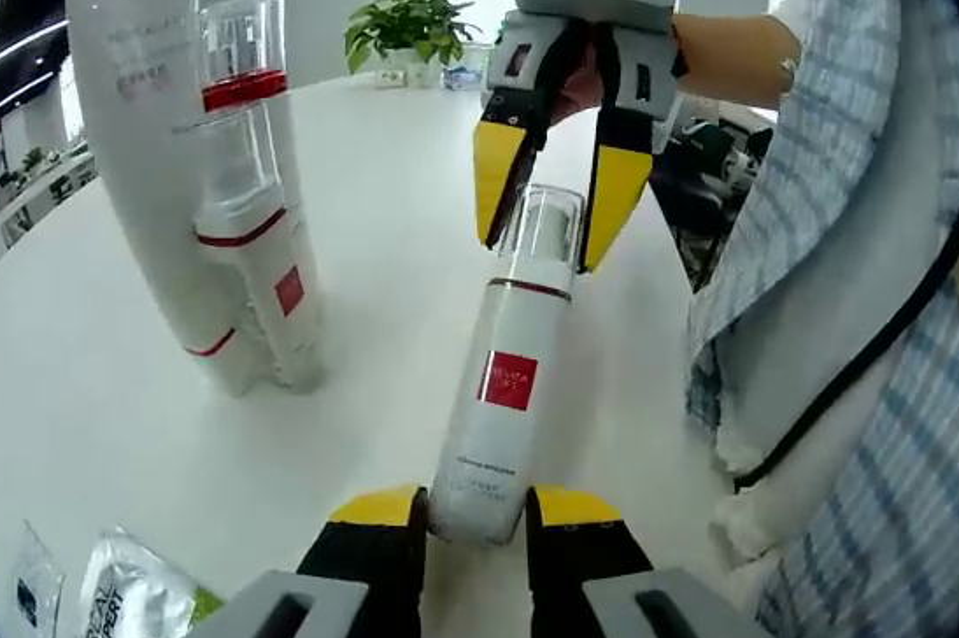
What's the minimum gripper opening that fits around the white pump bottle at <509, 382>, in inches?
~1.0 in
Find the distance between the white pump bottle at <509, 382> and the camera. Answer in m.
~0.102 m
